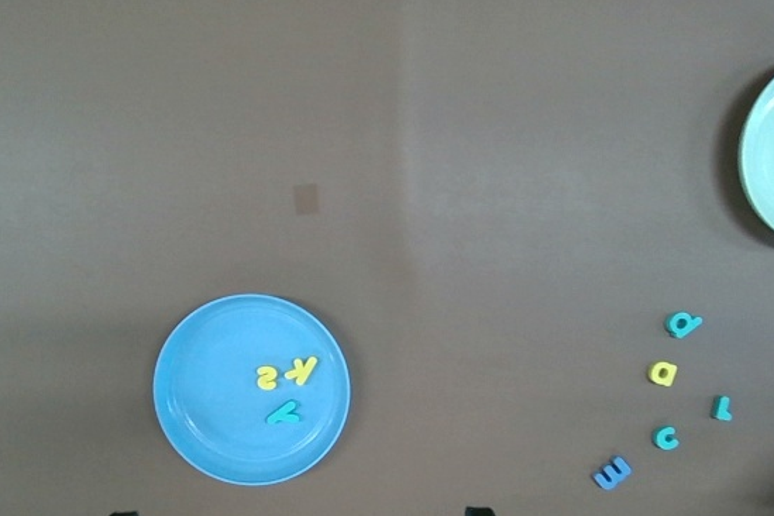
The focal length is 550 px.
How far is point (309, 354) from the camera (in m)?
0.565
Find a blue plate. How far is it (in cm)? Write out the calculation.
Location: (253, 413)
Edges: (154, 389), (348, 389)
Span in pixels = 348 - 154 = 194 px
Actual span ≈ 19.6 cm
Distance = focal length * actual span / span in pixels = 550 * 19.6 / 194 = 55.6 cm
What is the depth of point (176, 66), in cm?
53.2
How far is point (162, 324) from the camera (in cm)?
56.4
